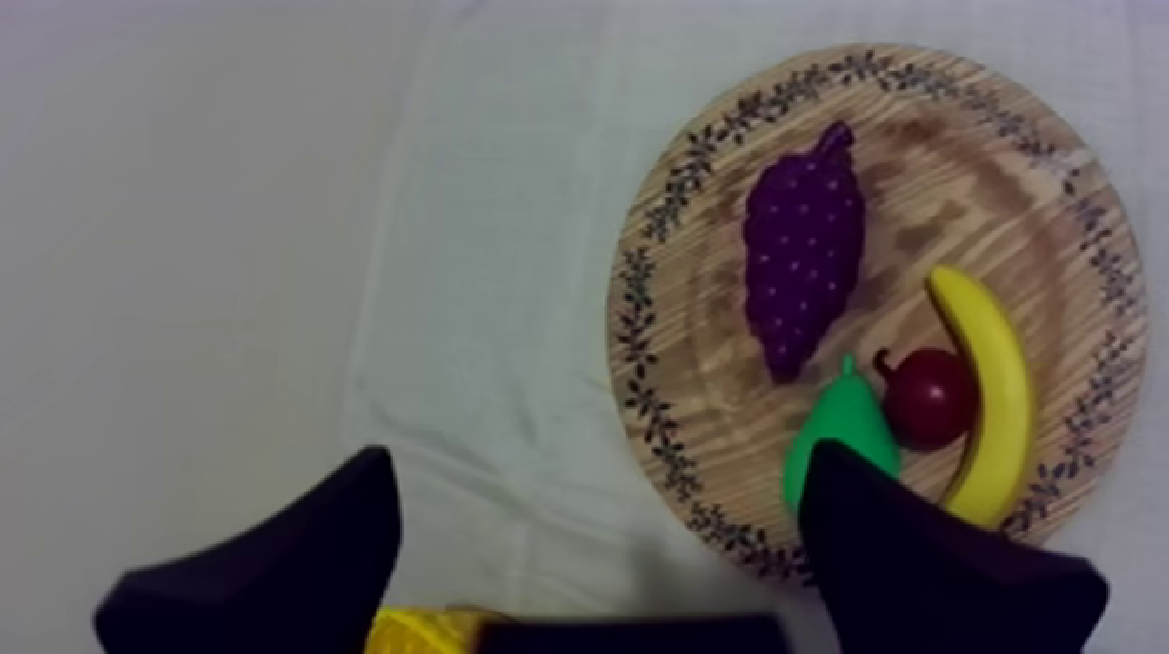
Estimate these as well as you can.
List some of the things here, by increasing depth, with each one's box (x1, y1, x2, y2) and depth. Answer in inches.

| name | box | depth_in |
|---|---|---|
| yellow object | [927, 266, 1037, 529] | 11.3 |
| red toy cherry | [873, 348, 979, 450] | 11.8 |
| green toy pear | [783, 355, 899, 515] | 12.6 |
| purple toy grapes | [743, 122, 865, 383] | 13.1 |
| round wooden plate | [607, 45, 1146, 583] | 13.2 |

